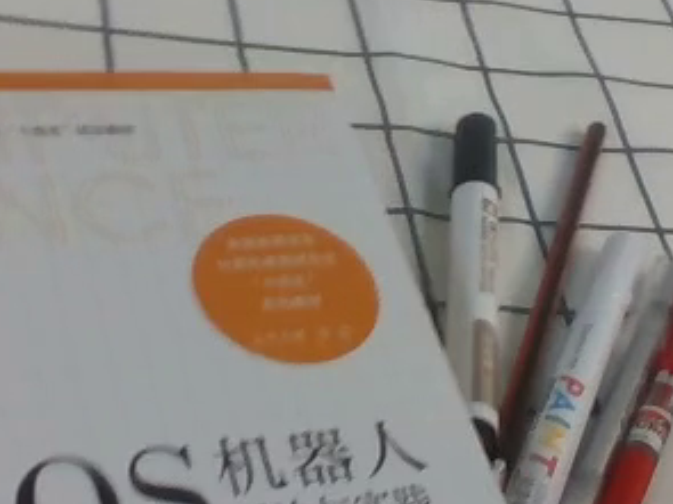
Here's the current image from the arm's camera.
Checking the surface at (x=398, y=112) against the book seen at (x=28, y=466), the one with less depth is the book seen at (x=28, y=466).
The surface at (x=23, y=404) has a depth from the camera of 0.315 m.
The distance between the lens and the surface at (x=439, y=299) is 0.434 m.
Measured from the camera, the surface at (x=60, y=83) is 0.389 m away.
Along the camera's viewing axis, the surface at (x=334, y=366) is 0.347 m out.
